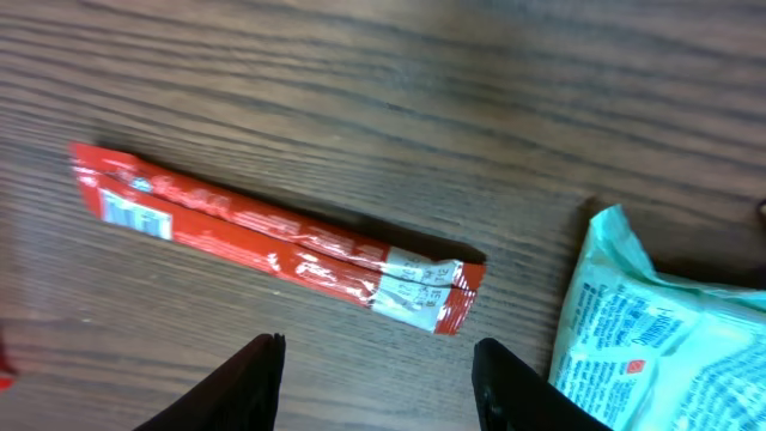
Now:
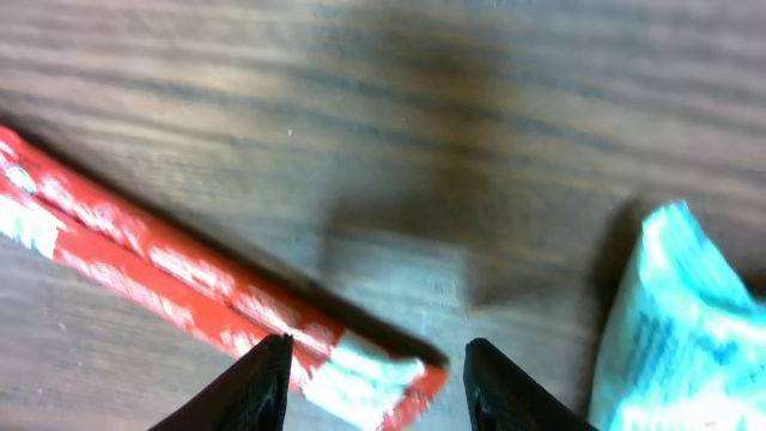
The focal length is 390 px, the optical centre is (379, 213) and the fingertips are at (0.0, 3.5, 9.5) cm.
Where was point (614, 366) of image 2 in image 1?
[567, 322]
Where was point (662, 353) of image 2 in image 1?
[597, 312]
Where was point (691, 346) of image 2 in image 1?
[616, 307]
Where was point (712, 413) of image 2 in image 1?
[632, 355]
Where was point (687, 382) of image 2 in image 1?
[615, 333]
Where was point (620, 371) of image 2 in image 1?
[570, 325]
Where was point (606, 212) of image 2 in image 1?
[571, 208]
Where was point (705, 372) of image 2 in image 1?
[626, 326]
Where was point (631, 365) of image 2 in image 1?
[577, 320]
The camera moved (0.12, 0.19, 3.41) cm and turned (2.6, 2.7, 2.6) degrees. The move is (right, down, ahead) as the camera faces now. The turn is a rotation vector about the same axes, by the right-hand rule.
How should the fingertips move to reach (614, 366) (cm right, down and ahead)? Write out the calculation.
Same point in image 1: (567, 322)
Lens distortion: small
Without the rotation = (567, 322) rotated by (-2.6, -2.7, -2.6) degrees = (552, 331)
Shift in x = 552 − 614 = -62 px
Pixels from centre = 552 − 379 = 173 px
Depth = (focal length × move right − pixels from centre × move ahead) / shift = (390 × 0.12 − 173 × 3.41) / (-62) = (46.8 − 589.93) / (-62) = -543.13 / (-62) = 8.8 cm
Right of the camera = (x − centre x) × depth / focal length = (614 − 379) × 8.8 / 390 = 5.3 cm
Down from the camera = (y − centre y) × depth / focal length = (366 − 213) × 8.8 / 390 = 3.5 cm
Offset = (right, down, depth) − fingertips = (5.3, 3.5, 8.8) − (0.0, 3.5, 9.5) = (5.3, 0.0, -0.7) cm
Between the fingers? no
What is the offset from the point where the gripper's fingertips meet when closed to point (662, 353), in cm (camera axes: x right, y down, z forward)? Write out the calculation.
Same point in image 1: (597, 312)
Lens distortion: small
Without the rotation = (597, 312) rotated by (-2.6, -2.7, -2.6) degrees = (580, 319)
Shift in x = 580 − 662 = -82 px
Pixels from centre = 580 − 379 = 201 px
Depth = (focal length × move right − pixels from centre × move ahead) / shift = (390 × 0.12 − 201 × 3.41) / (-82) = (46.8 − 685.41) / (-82) = -638.61 / (-82) = 7.8 cm
Right of the camera = (x − centre x) × depth / focal length = (662 − 379) × 7.8 / 390 = 5.7 cm
Down from the camera = (y − centre y) × depth / focal length = (353 − 213) × 7.8 / 390 = 2.8 cm
Offset = (right, down, depth) − fingertips = (5.7, 2.8, 7.8) − (0.0, 3.5, 9.5) = (5.7, -0.7, -1.7) cm
Between the fingers? no
